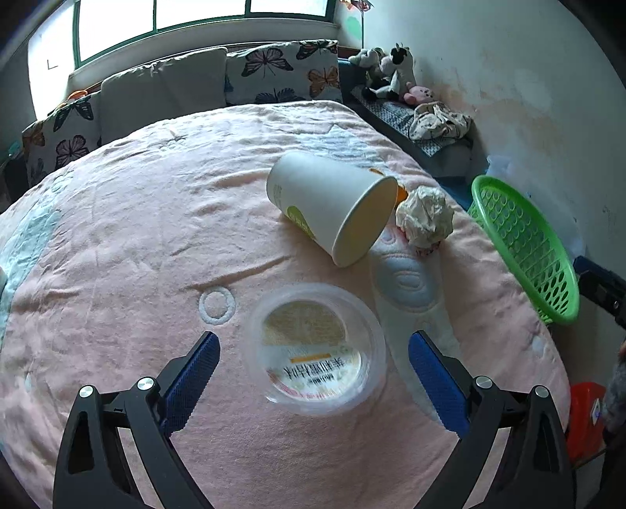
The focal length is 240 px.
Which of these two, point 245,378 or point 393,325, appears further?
point 393,325

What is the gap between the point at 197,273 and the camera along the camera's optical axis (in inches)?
6.40

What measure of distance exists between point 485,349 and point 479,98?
112.4cm

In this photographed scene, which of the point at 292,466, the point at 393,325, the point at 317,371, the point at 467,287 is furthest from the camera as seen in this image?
the point at 467,287

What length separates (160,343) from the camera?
0.421 ft

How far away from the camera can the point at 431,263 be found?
194 millimetres

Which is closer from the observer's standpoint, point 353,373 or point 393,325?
point 353,373

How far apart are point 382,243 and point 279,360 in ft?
0.420

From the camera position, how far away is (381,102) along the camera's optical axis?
3.201 ft

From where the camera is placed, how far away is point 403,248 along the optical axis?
200 millimetres

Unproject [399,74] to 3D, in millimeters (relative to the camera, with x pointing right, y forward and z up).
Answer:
(433, 850, 951)

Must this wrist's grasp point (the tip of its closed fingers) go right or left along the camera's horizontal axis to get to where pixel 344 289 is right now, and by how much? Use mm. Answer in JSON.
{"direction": "right", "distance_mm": 23}

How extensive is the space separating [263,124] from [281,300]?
0.982 feet

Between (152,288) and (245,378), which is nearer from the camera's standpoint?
(245,378)

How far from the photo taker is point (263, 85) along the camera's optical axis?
0.790 m

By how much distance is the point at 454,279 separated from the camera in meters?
0.185

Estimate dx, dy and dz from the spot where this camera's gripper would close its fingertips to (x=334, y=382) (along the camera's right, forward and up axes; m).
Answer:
(0.014, 0.000, -0.033)

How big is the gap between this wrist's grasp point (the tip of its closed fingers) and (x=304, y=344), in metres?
0.018

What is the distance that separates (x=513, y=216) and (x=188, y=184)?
533mm

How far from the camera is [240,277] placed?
0.541ft

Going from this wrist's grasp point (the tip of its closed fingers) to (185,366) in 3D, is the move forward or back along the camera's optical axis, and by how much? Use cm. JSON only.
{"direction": "back", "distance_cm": 5.2}

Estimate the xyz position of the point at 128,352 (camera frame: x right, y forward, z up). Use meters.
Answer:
(-0.124, 0.119, -0.058)

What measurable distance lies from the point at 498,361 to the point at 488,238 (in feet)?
0.467

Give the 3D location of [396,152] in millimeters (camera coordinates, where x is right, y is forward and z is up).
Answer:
(123, 306, 165)

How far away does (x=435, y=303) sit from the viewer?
0.171 metres

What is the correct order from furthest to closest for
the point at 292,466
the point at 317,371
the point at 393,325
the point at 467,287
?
the point at 467,287, the point at 393,325, the point at 317,371, the point at 292,466

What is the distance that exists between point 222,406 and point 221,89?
3.536 ft
